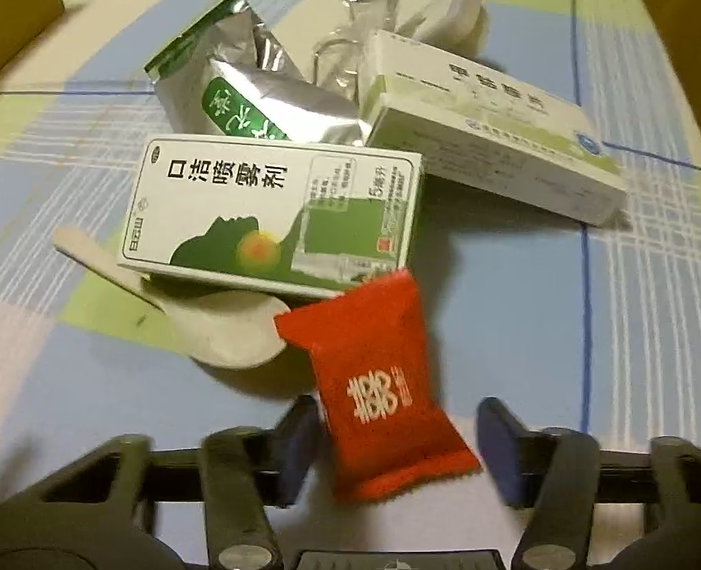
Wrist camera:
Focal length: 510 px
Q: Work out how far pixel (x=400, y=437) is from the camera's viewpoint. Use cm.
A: 15
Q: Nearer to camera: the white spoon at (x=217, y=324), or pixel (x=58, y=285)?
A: white spoon at (x=217, y=324)
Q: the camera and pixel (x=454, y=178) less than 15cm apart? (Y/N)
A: N.
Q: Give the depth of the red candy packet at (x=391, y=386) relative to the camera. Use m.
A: 0.14
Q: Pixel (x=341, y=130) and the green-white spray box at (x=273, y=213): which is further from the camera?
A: pixel (x=341, y=130)
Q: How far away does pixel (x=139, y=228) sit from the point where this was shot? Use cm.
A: 19
